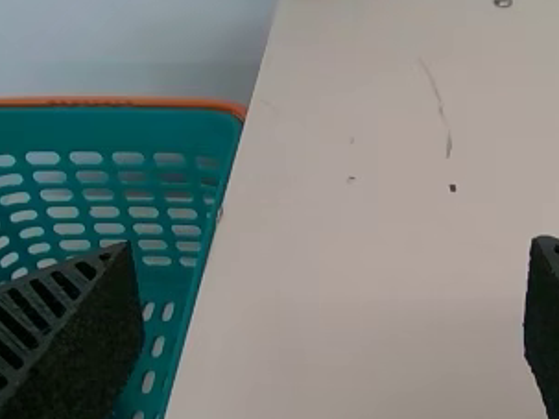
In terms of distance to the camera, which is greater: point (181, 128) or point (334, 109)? Point (181, 128).
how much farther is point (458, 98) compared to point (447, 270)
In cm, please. 9.6 cm.
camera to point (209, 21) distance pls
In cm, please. 66.6 cm.
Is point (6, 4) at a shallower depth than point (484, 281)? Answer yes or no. No.
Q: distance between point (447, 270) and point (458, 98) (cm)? 14.3 cm.
